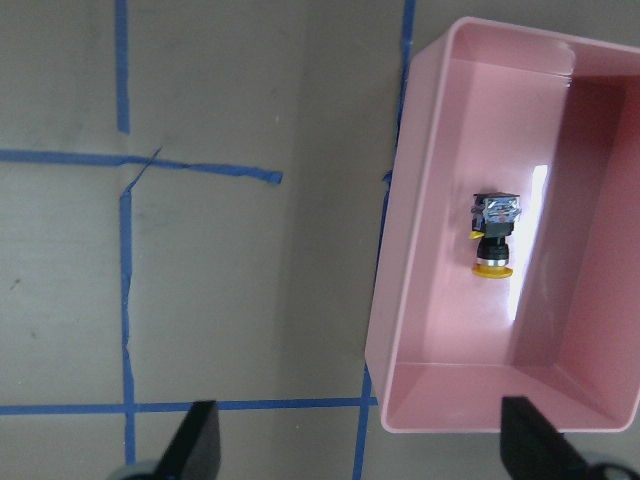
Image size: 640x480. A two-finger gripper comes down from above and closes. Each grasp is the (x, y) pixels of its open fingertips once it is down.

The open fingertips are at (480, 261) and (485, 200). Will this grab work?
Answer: No

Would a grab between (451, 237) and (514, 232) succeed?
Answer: Yes

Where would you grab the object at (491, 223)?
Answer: [[444, 231], [516, 243]]

